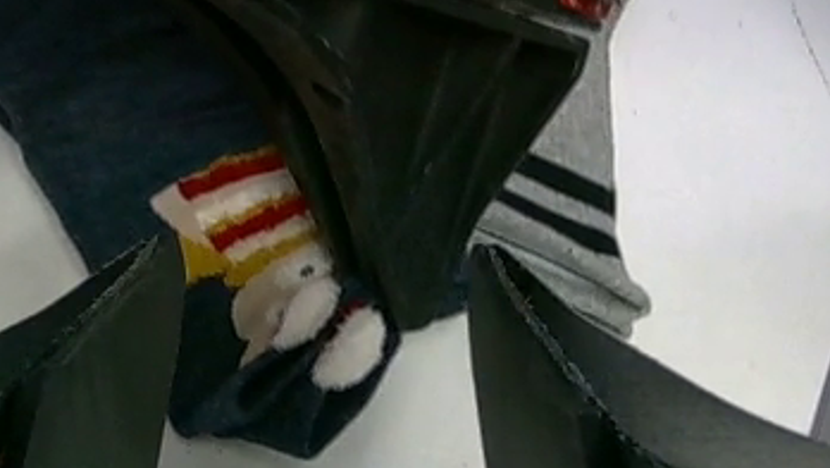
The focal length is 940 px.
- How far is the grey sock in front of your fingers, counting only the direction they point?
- 8.6 cm
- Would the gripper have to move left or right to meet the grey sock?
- Right
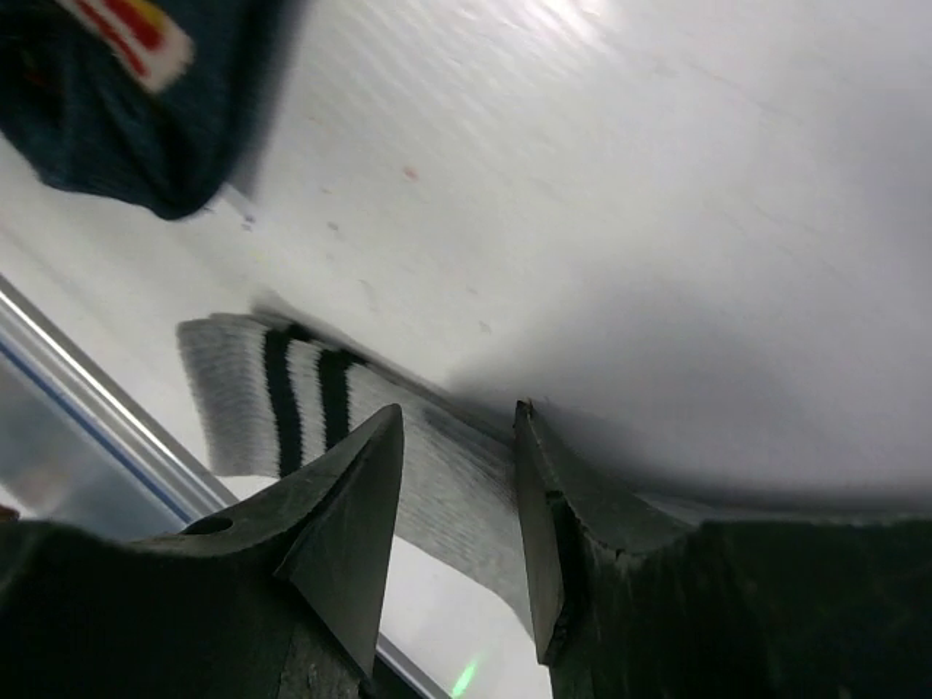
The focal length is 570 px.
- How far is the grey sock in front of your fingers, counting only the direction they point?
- 2.5 cm
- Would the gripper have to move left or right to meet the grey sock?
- Left
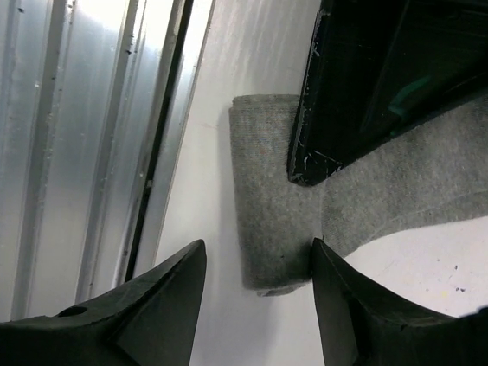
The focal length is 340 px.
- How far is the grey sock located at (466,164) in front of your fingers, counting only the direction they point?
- 5.1 cm
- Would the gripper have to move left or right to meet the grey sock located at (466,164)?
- Right
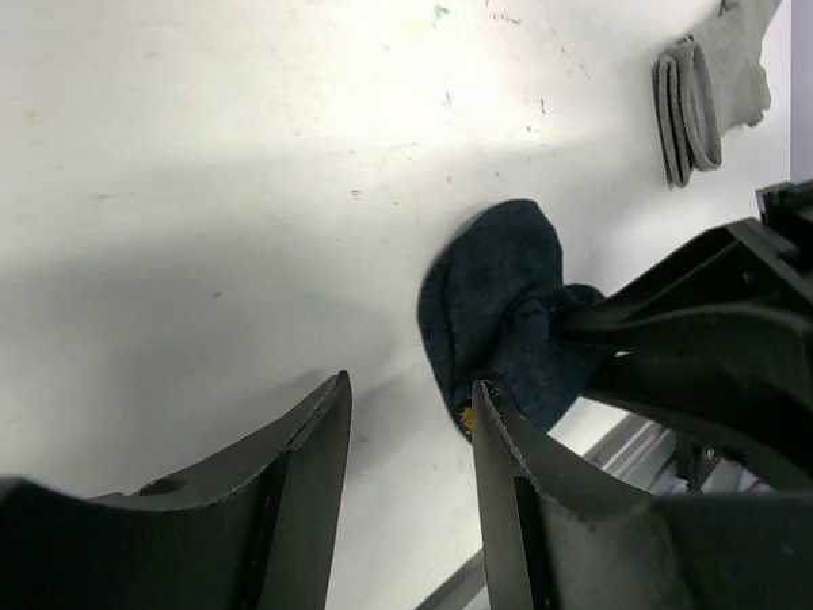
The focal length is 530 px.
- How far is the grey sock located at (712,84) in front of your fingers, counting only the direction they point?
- 26.2 cm
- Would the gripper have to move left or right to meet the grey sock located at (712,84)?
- Right
